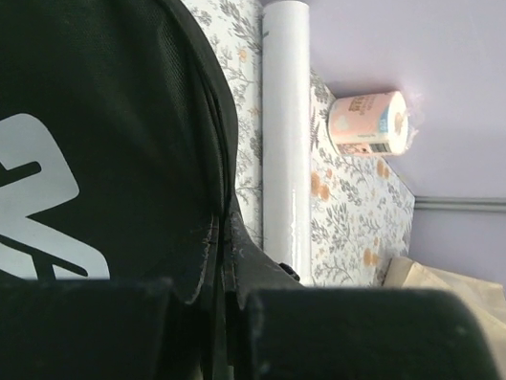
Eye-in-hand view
Width of the roll near column 367, row 124 greater than 30 cm? True or false?
False

What distance separates the bag near column 77, row 114 from the camera in centimeters? Number only.
17.9

distance the roll near column 367, row 124 and the bag near column 77, row 114
I need it in centimeters. Number only.
53.8

